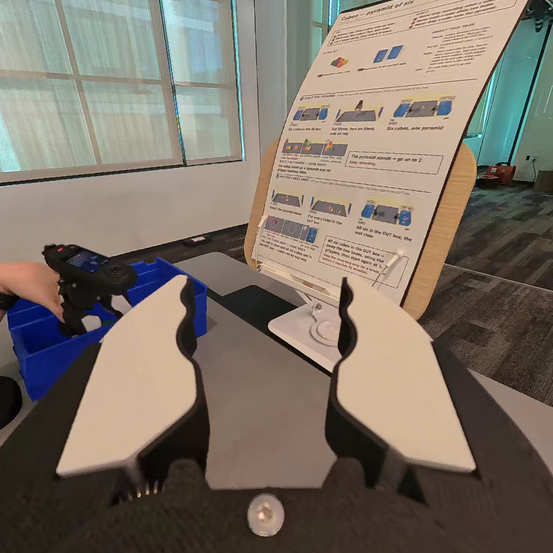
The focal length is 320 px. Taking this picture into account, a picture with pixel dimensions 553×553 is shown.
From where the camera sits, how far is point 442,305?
6.954ft

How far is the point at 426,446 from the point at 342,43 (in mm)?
611

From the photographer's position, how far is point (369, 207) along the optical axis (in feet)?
1.411

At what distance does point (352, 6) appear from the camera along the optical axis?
4.133m

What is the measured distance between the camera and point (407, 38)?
17.58 inches

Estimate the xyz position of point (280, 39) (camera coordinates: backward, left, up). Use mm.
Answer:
(-3107, -33, 2200)

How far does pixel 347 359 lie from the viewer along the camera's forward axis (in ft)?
0.277

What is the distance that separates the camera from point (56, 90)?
2.434 m

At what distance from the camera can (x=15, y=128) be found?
232.1 cm

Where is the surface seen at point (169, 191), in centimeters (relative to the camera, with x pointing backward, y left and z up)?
(-314.3, 104.6, 81.4)

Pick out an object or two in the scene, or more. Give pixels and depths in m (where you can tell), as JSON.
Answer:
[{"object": "bin", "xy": [47, 348]}, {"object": "grey desk", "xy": [260, 405], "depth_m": 0.449}]

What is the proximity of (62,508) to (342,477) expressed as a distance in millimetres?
49

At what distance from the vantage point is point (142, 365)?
0.267 feet

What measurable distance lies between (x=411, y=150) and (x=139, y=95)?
3109 mm

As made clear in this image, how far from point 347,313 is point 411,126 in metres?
0.386
